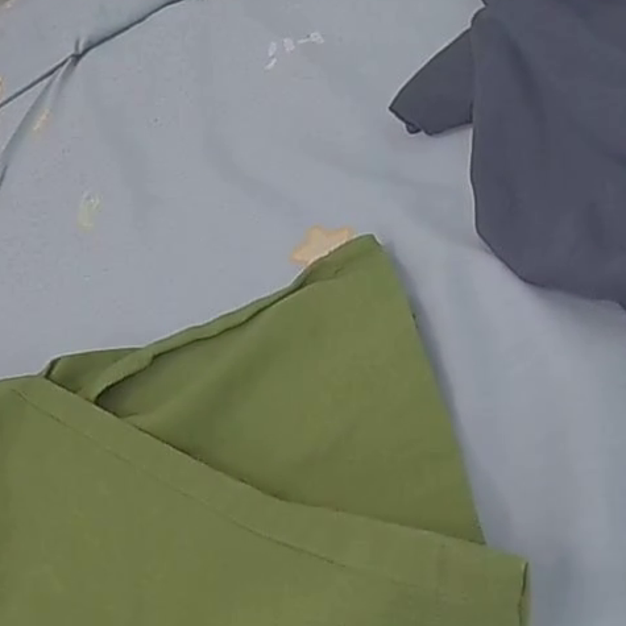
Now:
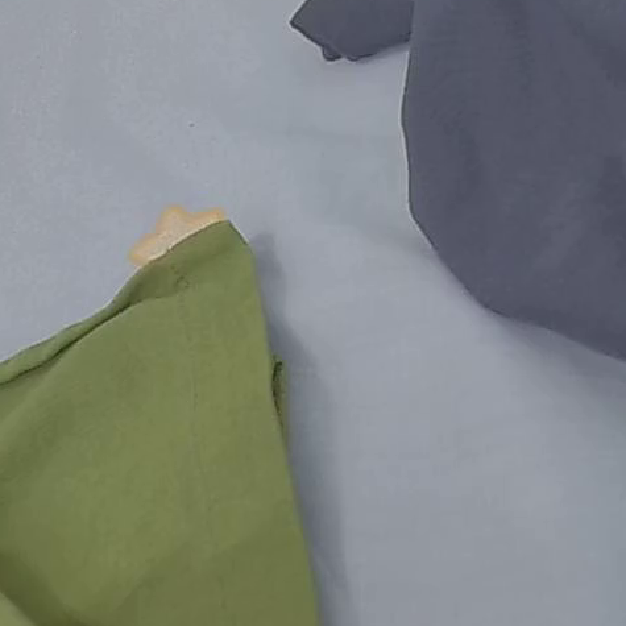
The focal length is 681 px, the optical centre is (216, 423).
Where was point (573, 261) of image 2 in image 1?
[571, 253]
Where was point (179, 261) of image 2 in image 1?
[338, 259]
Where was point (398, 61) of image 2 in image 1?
[463, 136]
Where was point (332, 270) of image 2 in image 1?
[431, 265]
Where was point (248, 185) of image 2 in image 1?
[367, 212]
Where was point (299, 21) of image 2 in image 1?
[394, 107]
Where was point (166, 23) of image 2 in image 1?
[279, 95]
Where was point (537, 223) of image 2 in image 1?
[551, 234]
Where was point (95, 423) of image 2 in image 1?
[290, 352]
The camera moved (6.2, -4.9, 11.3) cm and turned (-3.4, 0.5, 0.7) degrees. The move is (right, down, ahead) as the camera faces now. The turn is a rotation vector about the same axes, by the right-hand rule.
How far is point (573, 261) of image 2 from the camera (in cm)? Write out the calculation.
In image 1: (571, 253)
Lens distortion: too large to triangulate
Depth by eye ≈ 12.7 cm
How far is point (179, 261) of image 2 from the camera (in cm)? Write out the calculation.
In image 1: (338, 259)
Lens distortion: small
Corrected for the turn = (338, 259) rotated by (3.4, -0.5, -0.7) degrees = (332, 214)
Disparity in x = 332 - 179 = 153 px
Pixels from centre = 332 - 216 = 116 px
Depth = (focal length · move right - pixels from centre · move ahead) / disparity = (681 · 6.2 - 116 · 11.3) / 153 = (4222.2 - 1310.8) / 153 = 2911.4 / 153 = 19.0 cm
